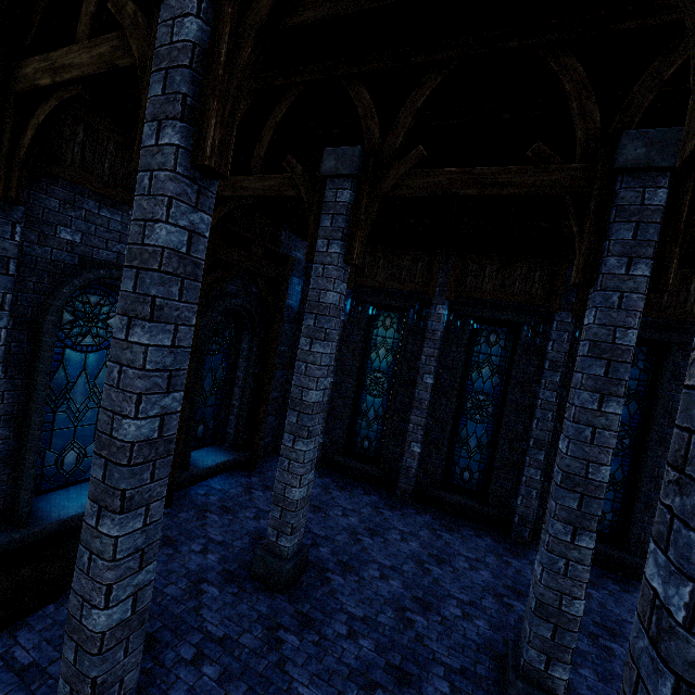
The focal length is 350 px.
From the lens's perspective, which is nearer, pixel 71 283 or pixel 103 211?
pixel 71 283

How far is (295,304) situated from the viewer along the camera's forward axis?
11312 mm

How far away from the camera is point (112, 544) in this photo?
2.90 m

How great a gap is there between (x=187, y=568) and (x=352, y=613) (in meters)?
2.85

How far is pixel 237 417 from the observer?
31.4ft

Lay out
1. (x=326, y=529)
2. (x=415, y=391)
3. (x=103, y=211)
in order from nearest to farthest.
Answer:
(x=103, y=211), (x=326, y=529), (x=415, y=391)

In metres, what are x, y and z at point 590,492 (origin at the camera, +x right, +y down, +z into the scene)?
(2.88, 1.72, 4.12)

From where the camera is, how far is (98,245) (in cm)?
576

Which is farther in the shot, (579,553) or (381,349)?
(381,349)

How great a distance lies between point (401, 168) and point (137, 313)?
435 cm

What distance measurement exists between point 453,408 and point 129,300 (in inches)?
329

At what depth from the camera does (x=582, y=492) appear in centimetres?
416

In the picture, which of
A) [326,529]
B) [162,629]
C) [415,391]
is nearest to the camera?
[162,629]

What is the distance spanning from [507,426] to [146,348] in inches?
343

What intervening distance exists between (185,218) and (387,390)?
27.7ft

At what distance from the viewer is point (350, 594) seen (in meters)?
5.93

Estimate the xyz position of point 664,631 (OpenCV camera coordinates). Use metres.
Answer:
(1.44, 1.29, 1.58)

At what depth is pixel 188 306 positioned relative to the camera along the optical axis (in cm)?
312

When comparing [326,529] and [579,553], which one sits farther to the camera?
[326,529]

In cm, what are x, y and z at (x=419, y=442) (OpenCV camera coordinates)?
(201, 264, 966)

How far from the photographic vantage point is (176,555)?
6129 millimetres

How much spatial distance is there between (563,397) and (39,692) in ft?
33.4

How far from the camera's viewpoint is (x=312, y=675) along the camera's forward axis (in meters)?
4.43
